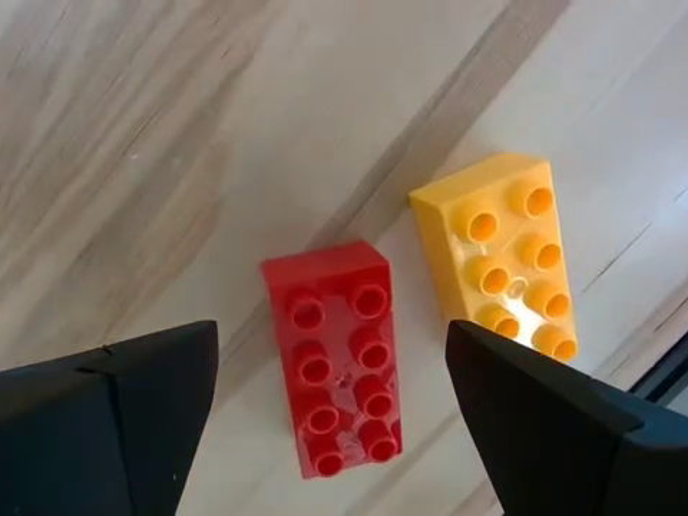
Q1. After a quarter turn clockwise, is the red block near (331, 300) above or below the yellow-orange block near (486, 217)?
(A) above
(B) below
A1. (A)

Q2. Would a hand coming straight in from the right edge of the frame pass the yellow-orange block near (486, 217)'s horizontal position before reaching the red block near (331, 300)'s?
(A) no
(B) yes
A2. (B)

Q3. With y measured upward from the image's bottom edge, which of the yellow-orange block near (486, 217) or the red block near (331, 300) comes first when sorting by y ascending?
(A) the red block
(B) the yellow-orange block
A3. (A)

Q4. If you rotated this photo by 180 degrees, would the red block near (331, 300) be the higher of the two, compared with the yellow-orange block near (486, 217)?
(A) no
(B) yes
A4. (B)

